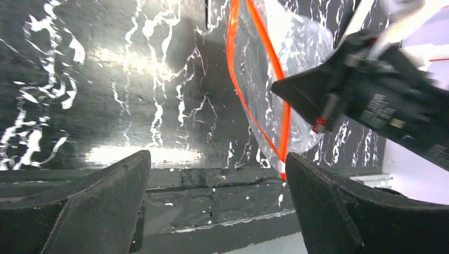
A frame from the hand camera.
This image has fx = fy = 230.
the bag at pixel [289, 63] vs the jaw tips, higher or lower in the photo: higher
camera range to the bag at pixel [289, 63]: 0.436 m
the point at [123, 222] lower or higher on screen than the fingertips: lower
